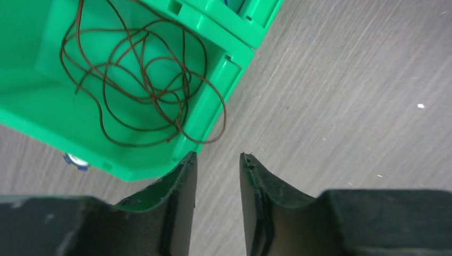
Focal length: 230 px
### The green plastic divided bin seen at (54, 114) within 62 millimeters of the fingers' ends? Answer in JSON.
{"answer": false}

